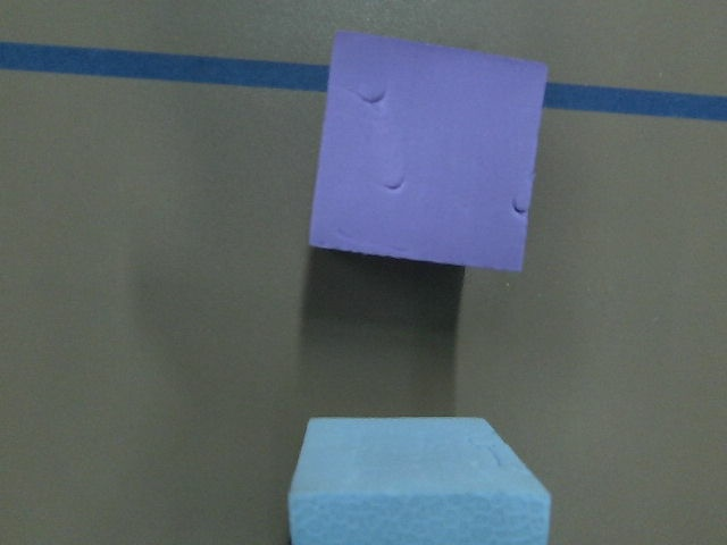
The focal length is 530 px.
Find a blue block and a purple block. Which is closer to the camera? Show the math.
Blue block: at (377, 481), depth: about 12.4 cm
Purple block: at (429, 144), depth: about 14.7 cm
Depths: 12.4 < 14.7
Closer to the camera: blue block
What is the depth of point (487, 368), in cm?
21.2
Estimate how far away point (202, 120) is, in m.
0.201
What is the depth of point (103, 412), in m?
0.201
